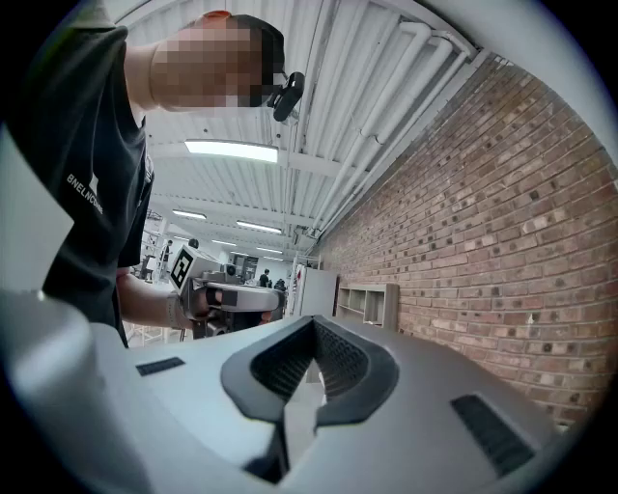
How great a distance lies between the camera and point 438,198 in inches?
29.47

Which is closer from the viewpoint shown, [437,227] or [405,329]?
[437,227]

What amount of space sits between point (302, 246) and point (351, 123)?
322.3 cm

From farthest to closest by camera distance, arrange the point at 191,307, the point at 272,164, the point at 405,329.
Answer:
the point at 272,164, the point at 405,329, the point at 191,307

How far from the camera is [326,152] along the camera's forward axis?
1712 millimetres

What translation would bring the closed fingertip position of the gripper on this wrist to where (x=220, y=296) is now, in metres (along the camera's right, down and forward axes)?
(-0.124, 0.018, 0.079)

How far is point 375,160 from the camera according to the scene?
139.9cm

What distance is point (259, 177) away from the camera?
230.5 cm

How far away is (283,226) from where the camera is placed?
151.20 inches

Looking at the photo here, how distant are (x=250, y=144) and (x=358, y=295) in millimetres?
1939

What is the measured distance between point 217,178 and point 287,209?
62.88 inches

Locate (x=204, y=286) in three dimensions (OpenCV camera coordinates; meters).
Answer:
(-0.168, 0.061, 0.195)

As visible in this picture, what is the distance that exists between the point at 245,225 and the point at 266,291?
3.794 m

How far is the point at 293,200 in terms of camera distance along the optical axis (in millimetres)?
2905

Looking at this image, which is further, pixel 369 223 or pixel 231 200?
pixel 231 200

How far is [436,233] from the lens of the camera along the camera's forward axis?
2.465 feet

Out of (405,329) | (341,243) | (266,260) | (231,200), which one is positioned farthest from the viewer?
(266,260)

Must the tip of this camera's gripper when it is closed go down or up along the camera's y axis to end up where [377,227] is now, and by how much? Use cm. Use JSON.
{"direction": "up", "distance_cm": 26.5}

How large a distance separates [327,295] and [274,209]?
2326 millimetres

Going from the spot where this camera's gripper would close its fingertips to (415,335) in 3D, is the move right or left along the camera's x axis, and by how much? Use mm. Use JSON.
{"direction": "right", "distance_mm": 682}

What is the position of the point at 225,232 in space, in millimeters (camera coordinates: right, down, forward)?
(-2571, -455, 4004)

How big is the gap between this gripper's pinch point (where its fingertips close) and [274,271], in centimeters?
439.8

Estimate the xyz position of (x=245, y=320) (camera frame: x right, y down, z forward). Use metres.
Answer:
(-0.105, 0.118, 0.208)

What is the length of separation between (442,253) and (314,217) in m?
2.979

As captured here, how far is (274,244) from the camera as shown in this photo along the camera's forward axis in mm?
4230

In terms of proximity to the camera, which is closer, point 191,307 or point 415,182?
point 191,307

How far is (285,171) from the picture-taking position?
2136 mm
